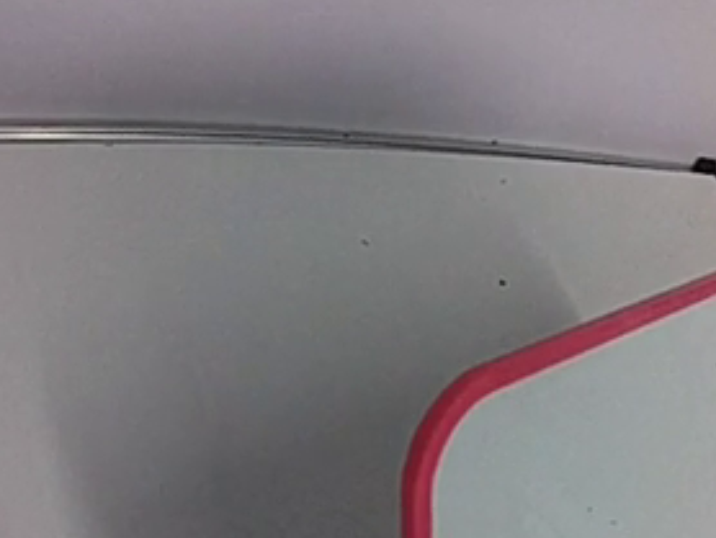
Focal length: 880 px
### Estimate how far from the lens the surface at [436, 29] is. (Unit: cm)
65.7 cm

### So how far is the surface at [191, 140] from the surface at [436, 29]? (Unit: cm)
20.3 cm

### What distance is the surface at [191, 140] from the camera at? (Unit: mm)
622 mm

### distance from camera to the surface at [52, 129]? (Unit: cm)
57.8 cm

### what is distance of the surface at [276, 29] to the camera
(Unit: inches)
24.1 in

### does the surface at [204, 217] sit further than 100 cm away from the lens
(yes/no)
no

